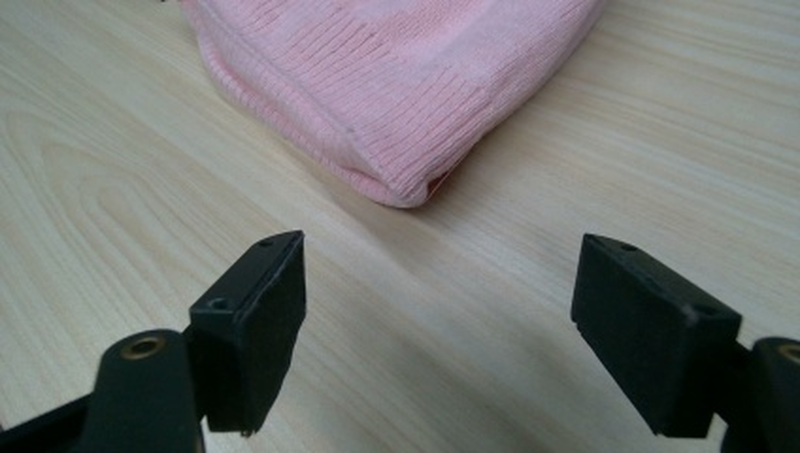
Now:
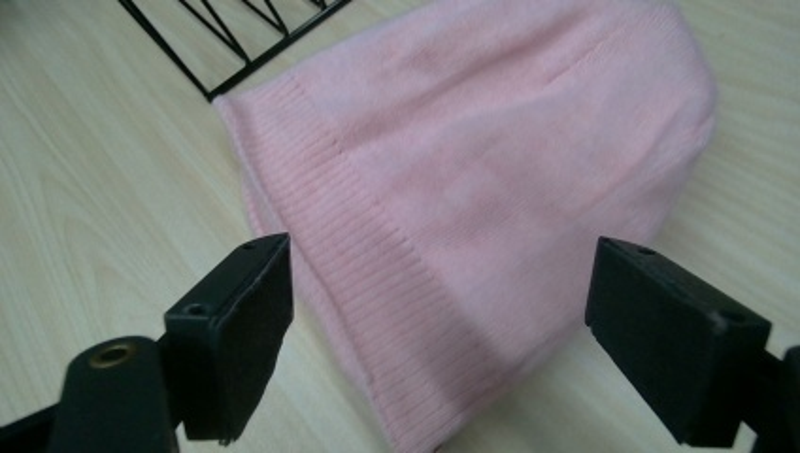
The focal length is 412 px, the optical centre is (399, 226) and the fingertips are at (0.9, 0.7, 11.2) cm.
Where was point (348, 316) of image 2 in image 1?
[323, 99]
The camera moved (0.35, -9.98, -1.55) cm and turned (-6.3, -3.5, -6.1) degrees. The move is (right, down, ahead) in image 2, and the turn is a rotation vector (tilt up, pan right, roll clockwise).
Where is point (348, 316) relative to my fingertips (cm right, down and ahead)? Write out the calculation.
Match in image 1: (323, 99)
Lens distortion: small
Without the rotation = (323, 99) rotated by (6.3, 3.5, 6.1) degrees = (363, 42)
Shift in y = 42 - 316 = -274 px
Pixels from centre = 42 - 226 = -184 px
Depth = (focal length * move down - pixels from centre * move ahead) / shift = (412 * (-9.98) - (-184) * (-1.55)) / (-274) = (-4111.76 - 285.2) / (-274) = -4396.96 / (-274) = 16.0 cm
Right of the camera = (x - centre x) * depth / focal length = (348 - 399) * 16.0 / 412 = -2.0 cm
Down from the camera = (y - centre y) * depth / focal length = (316 - 226) * 16.0 / 412 = 3.5 cm
From the fingertips = (right, down, depth) - fingertips = (-2.0, 3.5, 16.0) - (0.9, 0.7, 11.2) = (-2.9, 2.8, 4.8) cm
Between the fingers? no
